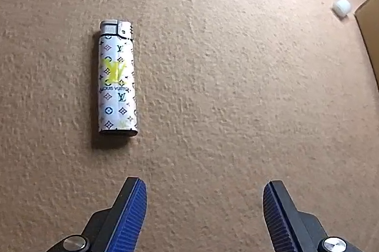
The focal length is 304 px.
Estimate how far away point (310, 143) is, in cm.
24.0
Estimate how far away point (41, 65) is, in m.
0.177
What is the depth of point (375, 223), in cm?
23.3
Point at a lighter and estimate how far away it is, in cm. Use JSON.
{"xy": [116, 80], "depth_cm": 18.3}
